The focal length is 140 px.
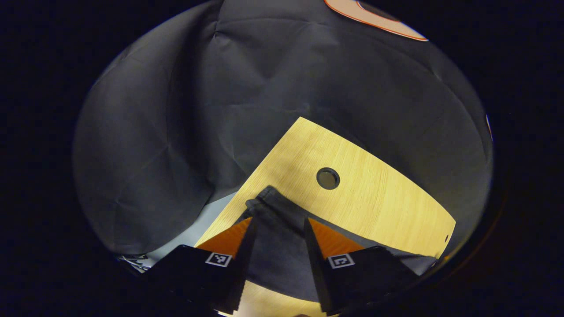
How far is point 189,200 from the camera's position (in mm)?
571

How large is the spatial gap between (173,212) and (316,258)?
0.738 m

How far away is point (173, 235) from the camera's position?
24.64 inches

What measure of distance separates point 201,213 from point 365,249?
1.007m

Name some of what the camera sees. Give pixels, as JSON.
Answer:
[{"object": "jeans", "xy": [275, 207]}, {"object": "table", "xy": [379, 202]}]

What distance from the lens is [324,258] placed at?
62mm

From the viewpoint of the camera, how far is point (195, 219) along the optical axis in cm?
74.7

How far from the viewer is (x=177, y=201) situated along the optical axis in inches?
19.55

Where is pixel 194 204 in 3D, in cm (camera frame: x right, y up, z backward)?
(-46.7, -26.1, -62.8)

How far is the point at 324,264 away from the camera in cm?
5.6

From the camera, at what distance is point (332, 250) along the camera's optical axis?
71 millimetres

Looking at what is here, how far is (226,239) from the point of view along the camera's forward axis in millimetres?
88

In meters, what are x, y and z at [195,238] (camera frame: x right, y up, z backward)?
(-0.595, -0.611, -0.706)
